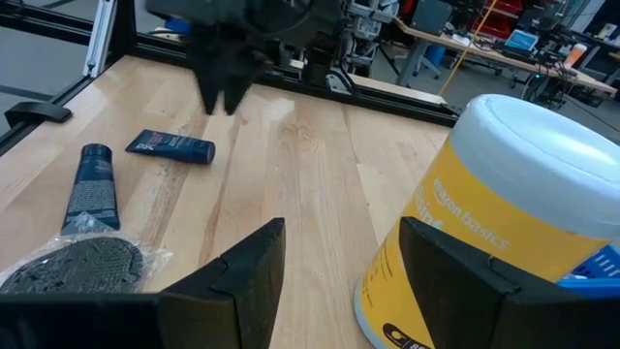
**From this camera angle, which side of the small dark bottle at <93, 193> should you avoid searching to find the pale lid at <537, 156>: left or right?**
left

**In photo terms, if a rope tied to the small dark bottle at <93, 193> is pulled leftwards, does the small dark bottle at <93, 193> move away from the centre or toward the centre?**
away from the centre

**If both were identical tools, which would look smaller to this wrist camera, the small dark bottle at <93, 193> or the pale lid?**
the small dark bottle

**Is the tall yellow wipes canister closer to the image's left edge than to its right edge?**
no

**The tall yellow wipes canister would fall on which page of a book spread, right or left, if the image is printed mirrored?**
left

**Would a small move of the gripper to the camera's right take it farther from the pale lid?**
no

